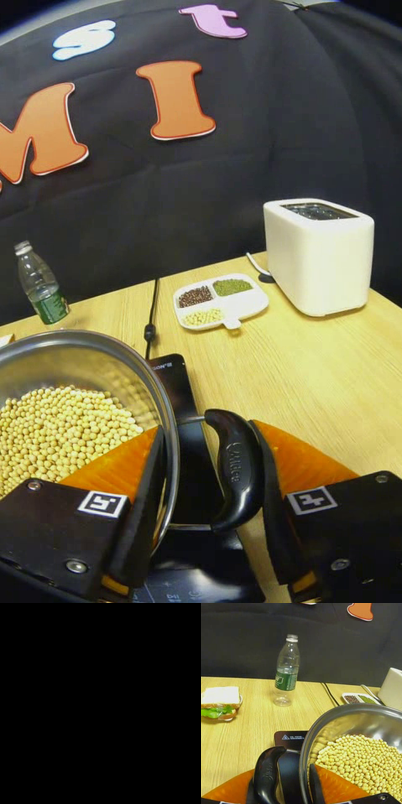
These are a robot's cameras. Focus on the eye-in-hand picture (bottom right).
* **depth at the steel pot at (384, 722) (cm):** 22.0
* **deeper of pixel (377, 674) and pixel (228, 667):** pixel (377, 674)
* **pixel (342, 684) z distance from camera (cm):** 67.1
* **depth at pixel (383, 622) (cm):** 56.9
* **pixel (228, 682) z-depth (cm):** 52.3
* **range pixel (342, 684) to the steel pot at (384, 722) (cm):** 47.3
